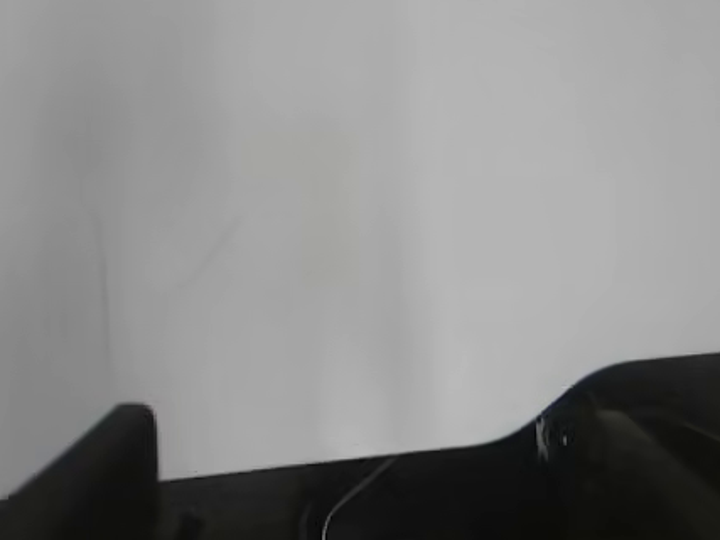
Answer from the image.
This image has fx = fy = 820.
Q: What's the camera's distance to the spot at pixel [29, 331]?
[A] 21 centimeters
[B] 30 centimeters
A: [B] 30 centimeters
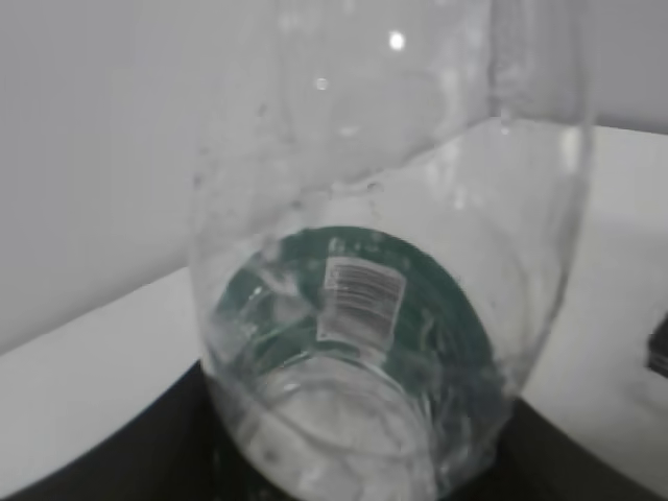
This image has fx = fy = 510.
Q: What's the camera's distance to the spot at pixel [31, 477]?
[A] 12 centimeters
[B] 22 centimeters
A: [B] 22 centimeters
